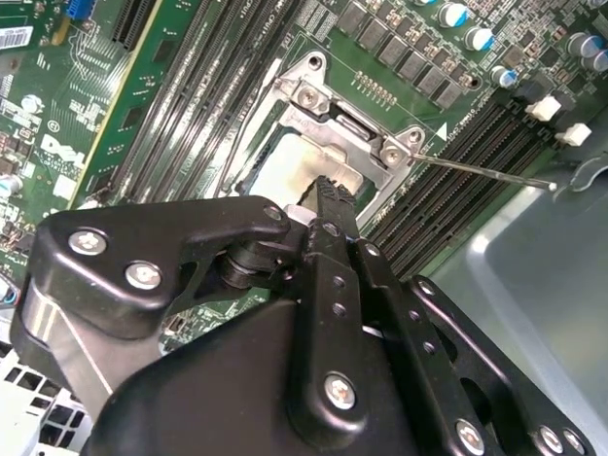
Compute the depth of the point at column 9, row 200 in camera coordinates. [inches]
7.5in
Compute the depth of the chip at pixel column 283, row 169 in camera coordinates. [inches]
6.9in
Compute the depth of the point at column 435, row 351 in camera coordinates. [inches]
3.3in
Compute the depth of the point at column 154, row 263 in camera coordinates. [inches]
2.9in
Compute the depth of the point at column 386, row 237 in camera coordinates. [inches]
8.0in
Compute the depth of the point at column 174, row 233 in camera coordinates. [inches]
3.3in
